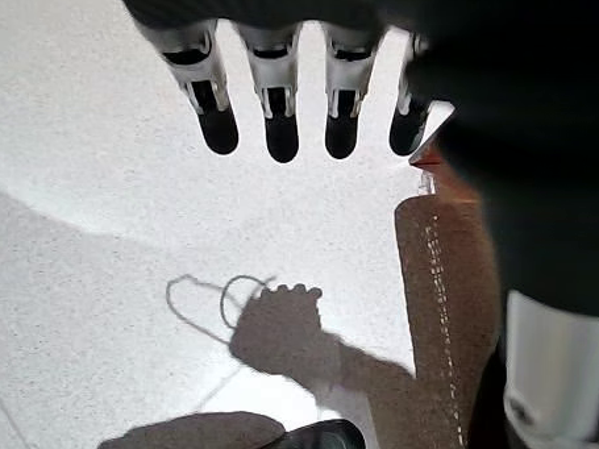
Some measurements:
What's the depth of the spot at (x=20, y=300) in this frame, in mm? 498 millimetres
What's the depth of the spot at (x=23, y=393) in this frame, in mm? 460 millimetres
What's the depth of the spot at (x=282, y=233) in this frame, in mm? 569 millimetres
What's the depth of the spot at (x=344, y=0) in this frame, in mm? 74 millimetres
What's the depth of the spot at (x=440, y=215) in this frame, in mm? 603 millimetres
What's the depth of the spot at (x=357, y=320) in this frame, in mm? 533 millimetres
